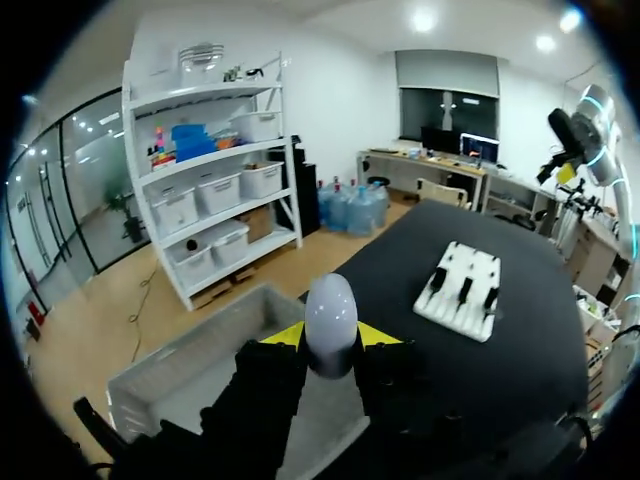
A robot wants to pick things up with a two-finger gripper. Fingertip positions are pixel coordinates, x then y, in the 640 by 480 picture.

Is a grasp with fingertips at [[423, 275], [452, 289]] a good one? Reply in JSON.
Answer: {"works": true}

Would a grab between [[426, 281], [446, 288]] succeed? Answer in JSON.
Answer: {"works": true}

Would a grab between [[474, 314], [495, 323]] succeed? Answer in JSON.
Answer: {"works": true}

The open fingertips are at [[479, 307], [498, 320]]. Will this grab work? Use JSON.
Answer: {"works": false, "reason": "slips"}

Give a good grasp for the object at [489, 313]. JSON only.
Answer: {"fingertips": [[476, 313], [493, 324]]}

